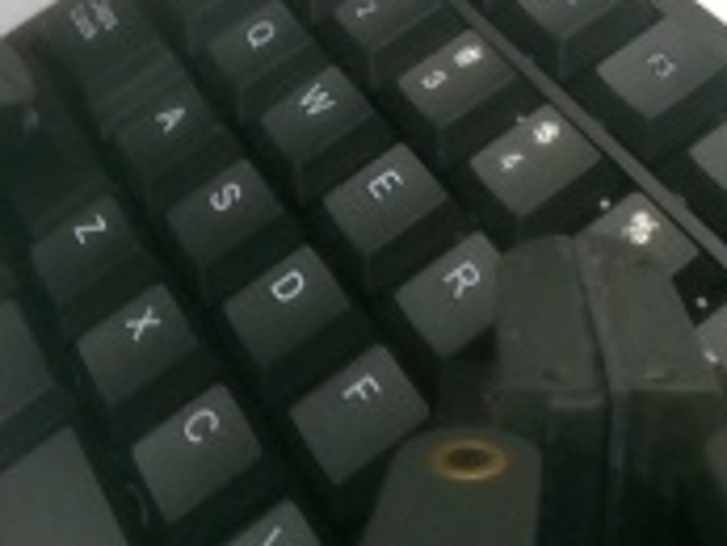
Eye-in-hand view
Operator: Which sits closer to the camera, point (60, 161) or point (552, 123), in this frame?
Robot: point (552, 123)
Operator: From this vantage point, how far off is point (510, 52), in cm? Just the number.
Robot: 13.2
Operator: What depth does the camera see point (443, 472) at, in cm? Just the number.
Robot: 6.6
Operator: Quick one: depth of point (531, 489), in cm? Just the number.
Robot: 6.3
